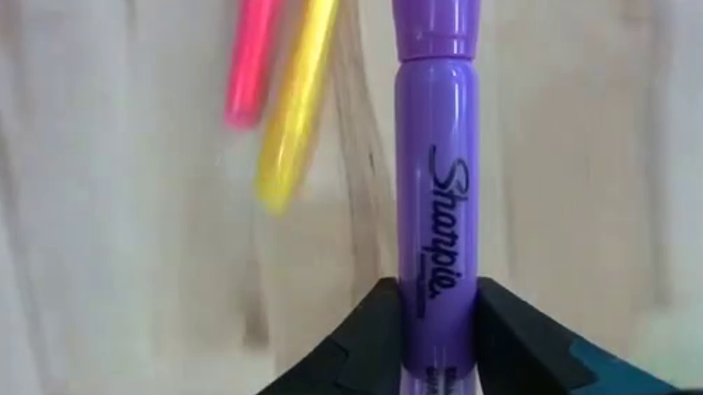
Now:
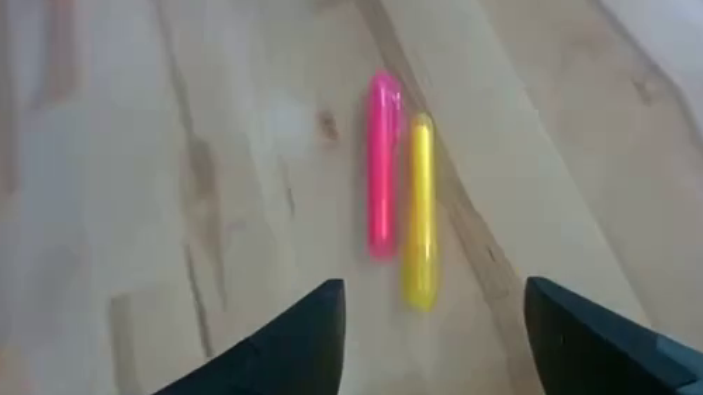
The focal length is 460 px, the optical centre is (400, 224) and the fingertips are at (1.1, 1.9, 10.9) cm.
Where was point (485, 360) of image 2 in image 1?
[334, 274]
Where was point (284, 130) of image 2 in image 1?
out of view
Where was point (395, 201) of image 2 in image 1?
[269, 65]
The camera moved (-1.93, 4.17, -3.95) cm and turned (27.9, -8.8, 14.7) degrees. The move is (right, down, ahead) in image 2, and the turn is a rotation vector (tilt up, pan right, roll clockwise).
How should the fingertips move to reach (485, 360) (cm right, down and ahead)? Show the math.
Match in image 1: (334, 274)
Lens distortion: small
Corrected for the turn = (334, 274) rotated by (-27.9, 8.8, -14.7) degrees = (450, 541)
Disparity in y = 541 - 360 = 181 px
Pixels from centre = 541 - 224 = 317 px
Depth = (focal length * move down - pixels from centre * move ahead) / disparity = (460 * 4.17 - 317 * (-3.95)) / 181 = (1918.2 - (-1252.15)) / 181 = 3170.35 / 181 = 17.5 cm
Right of the camera = (x - centre x) * depth / focal length = (485 - 400) * 17.5 / 460 = 3.2 cm
Down from the camera = (y - centre y) * depth / focal length = (360 - 224) * 17.5 / 460 = 5.2 cm
Offset = (right, down, depth) - fingertips = (3.2, 5.2, 17.5) - (1.1, 1.9, 10.9) = (2.1, 3.3, 6.6) cm
Between the fingers? no
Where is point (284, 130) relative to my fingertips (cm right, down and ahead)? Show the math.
Match in image 1: out of view, so can't triangulate
Estimated depth: about 22.7 cm
Right of the camera = (x - centre x) * depth / focal length = (284 - 400) * 22.7 / 460 = -5.7 cm
Down from the camera = (y - centre y) * depth / focal length = (130 - 224) * 22.7 / 460 = -4.6 cm
Offset = (right, down, depth) - fingertips = (-5.7, -4.6, 22.7) - (1.1, 1.9, 10.9) = (-6.8, -6.5, 11.8) cm
Between the fingers? no
